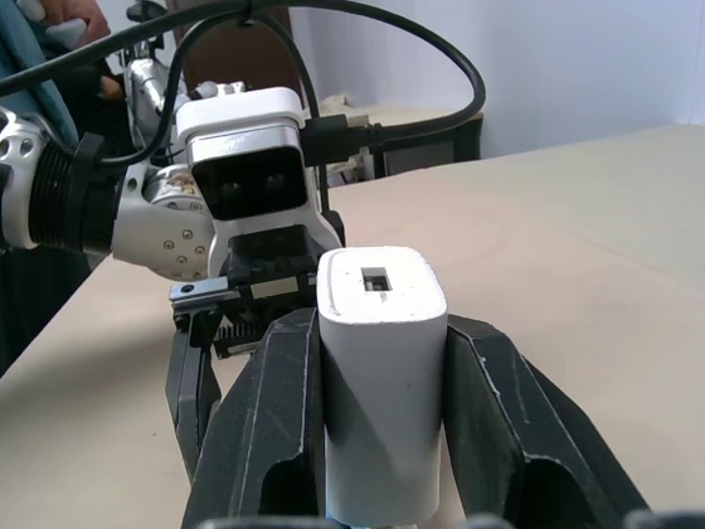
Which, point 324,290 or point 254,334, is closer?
point 324,290

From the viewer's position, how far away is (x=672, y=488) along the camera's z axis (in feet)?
0.547

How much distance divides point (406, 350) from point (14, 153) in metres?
0.240

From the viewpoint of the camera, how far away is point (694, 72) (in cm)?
69.6

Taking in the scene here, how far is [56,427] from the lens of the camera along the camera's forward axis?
0.242 metres

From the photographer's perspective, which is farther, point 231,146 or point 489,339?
point 231,146

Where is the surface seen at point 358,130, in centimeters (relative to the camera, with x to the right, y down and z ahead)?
(0.2, -5.3, 19.9)

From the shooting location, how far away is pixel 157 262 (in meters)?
0.271

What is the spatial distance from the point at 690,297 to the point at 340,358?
0.938 ft

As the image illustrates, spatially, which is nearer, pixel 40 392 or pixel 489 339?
pixel 489 339

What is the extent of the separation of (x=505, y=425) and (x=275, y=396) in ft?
0.098

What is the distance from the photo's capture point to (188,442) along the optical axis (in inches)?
5.92

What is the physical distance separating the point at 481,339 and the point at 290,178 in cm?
12.6

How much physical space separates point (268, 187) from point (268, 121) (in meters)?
0.024

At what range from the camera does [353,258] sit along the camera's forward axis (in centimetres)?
10.3

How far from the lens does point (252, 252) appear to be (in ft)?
0.658

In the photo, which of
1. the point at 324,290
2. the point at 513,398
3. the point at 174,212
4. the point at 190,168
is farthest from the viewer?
the point at 174,212

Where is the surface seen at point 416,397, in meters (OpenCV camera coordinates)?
(0.011, 0.022, 0.085)

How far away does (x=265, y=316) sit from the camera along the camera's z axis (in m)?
0.210

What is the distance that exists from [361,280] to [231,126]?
106 mm

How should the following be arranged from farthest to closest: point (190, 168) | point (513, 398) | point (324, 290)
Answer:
point (190, 168) > point (324, 290) > point (513, 398)

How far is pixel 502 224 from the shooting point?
0.452 meters

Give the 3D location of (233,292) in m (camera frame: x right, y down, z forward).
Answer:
(-0.046, 0.011, 0.194)
